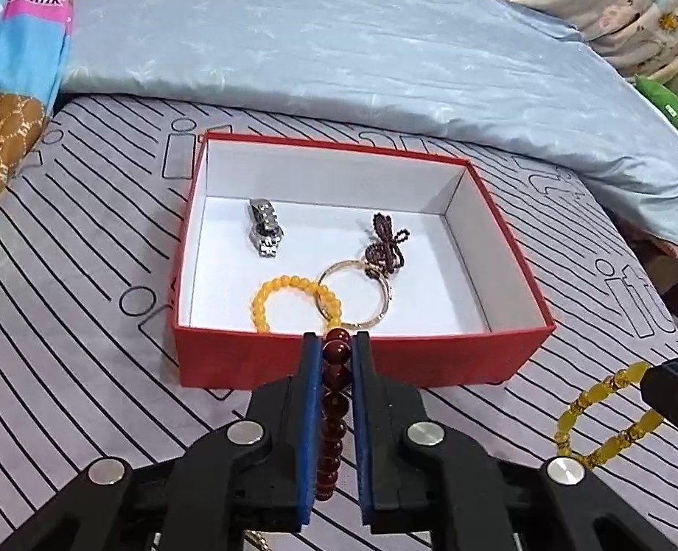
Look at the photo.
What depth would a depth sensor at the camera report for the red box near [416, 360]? 258 millimetres
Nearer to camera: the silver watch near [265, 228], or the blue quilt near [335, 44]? the silver watch
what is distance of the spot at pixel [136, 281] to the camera 298 millimetres
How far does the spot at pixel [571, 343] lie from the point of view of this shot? 346 millimetres
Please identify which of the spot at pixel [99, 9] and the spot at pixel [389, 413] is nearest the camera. the spot at pixel [389, 413]
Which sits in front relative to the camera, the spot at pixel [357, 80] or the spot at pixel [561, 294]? the spot at pixel [561, 294]
